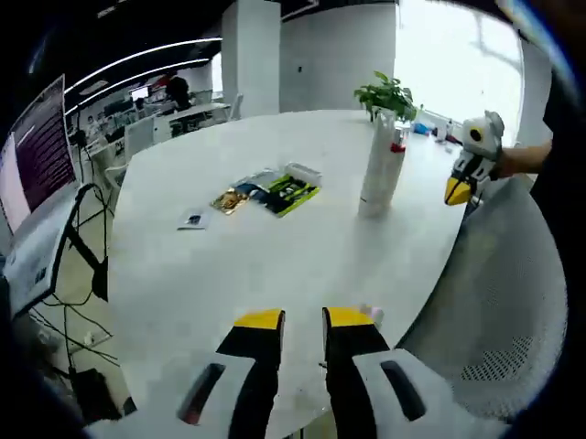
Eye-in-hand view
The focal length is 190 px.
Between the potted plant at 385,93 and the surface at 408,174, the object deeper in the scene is the potted plant at 385,93.
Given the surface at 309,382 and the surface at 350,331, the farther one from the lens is the surface at 309,382.
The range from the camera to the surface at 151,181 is 46 cm.
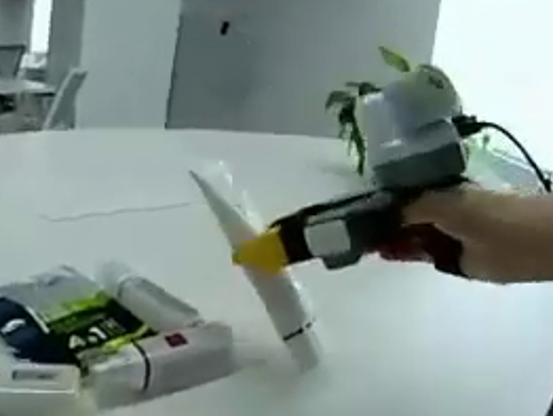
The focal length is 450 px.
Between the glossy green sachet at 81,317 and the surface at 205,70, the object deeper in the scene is the surface at 205,70.
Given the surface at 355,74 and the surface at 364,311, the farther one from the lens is the surface at 355,74.
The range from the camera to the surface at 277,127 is 335 cm.
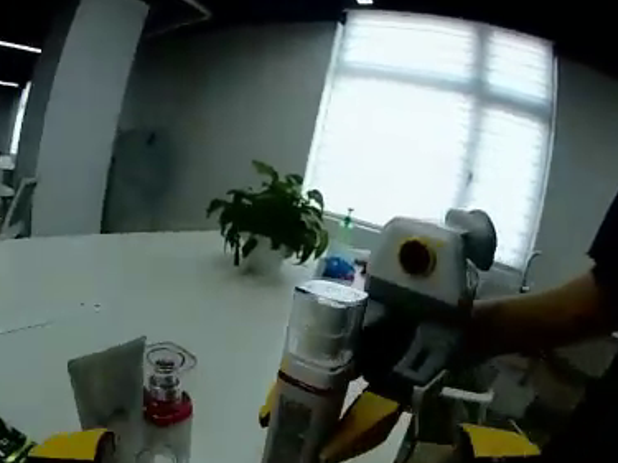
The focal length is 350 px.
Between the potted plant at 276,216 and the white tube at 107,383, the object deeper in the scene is the potted plant.
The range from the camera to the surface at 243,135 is 291 cm.
